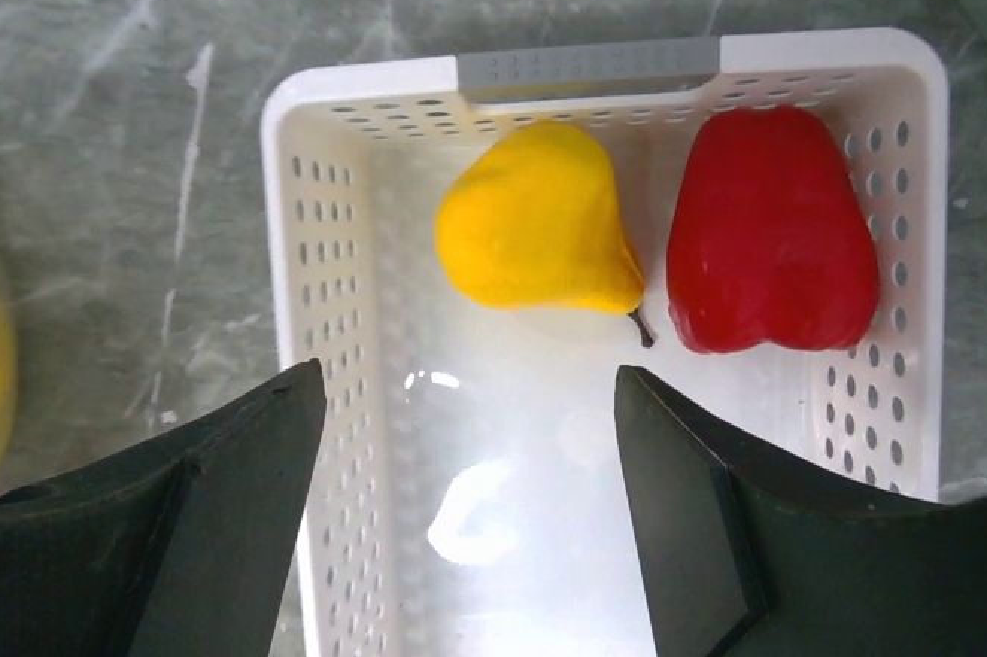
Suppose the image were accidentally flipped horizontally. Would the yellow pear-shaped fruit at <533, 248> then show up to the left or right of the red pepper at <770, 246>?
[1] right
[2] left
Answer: 1
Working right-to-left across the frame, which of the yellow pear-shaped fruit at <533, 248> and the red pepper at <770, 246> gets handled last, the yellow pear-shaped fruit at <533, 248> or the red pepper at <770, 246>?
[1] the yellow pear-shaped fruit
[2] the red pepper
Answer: 1
